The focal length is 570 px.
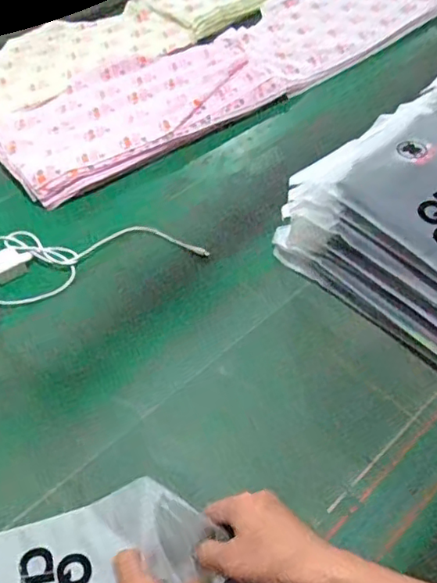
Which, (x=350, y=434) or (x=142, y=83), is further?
(x=142, y=83)

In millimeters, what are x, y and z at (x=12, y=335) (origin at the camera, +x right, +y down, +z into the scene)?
(-264, 57, 729)

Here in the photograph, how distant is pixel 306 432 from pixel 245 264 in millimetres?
269

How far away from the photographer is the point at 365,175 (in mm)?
671

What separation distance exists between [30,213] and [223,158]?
32.3 centimetres

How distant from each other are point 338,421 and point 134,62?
2.631 ft

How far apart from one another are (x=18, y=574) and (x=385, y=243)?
510 mm

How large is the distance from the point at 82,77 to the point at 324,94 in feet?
1.472

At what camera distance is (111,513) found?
0.556m

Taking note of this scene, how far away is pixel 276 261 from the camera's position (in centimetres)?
77.7

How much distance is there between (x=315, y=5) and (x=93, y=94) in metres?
0.560

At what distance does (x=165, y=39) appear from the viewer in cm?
118.0

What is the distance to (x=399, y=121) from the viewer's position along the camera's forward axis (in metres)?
0.744

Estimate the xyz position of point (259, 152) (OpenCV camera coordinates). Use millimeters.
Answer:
(70, -236, 971)

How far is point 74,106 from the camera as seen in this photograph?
1006 millimetres

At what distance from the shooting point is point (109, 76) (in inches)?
42.12

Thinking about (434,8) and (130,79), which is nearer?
(130,79)

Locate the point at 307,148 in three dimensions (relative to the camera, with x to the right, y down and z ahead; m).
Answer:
(0.153, -0.245, 0.975)

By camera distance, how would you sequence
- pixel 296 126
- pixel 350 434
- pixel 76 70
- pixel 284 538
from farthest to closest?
pixel 76 70 → pixel 296 126 → pixel 350 434 → pixel 284 538

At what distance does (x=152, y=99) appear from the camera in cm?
100.2

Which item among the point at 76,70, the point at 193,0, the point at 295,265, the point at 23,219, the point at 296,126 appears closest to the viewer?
the point at 295,265

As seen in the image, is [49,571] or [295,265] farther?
[295,265]

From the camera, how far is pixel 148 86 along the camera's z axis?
3.386ft
